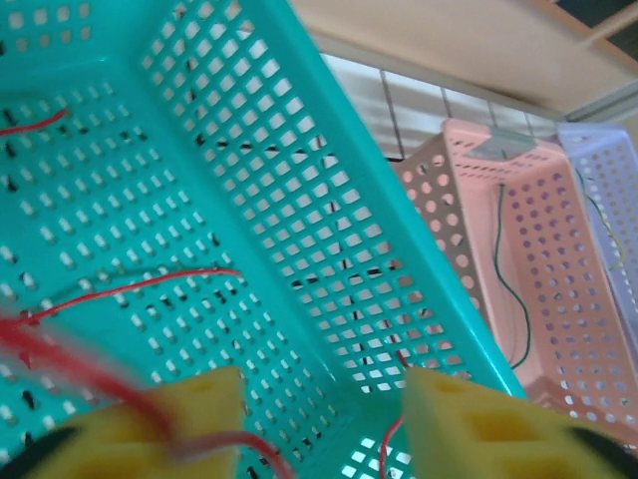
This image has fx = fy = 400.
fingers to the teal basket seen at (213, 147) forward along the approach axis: 16.3 cm
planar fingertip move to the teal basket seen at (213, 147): left by 6.3 cm, up by 1.9 cm
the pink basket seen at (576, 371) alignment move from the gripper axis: right by 25.9 cm, down by 22.0 cm
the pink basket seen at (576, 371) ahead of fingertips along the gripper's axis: 22.7 cm
